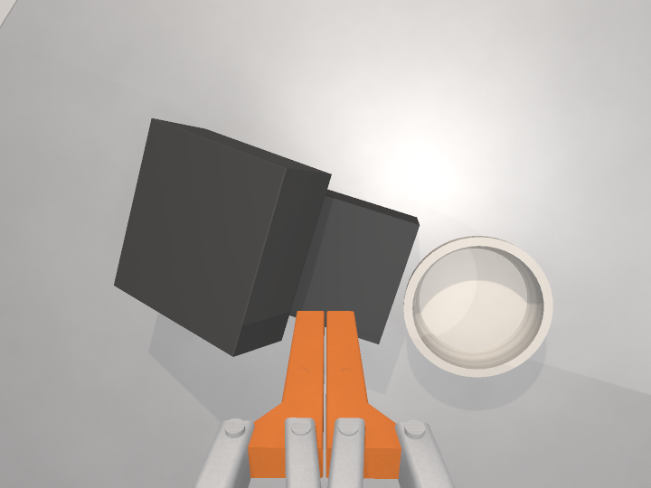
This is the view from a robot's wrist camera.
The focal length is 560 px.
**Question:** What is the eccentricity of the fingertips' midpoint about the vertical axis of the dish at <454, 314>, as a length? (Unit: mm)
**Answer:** 74 mm

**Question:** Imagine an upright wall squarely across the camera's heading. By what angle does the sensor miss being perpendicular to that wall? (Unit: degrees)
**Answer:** 12°

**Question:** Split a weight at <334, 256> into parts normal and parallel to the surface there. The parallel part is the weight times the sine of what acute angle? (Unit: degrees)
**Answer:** 0°

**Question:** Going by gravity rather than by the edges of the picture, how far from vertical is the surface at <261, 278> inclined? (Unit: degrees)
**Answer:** 25°

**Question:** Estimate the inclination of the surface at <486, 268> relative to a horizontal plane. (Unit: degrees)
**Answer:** 0°

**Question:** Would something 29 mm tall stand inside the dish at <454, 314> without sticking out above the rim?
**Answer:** No

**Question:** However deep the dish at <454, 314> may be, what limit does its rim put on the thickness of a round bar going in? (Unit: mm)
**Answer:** 68 mm

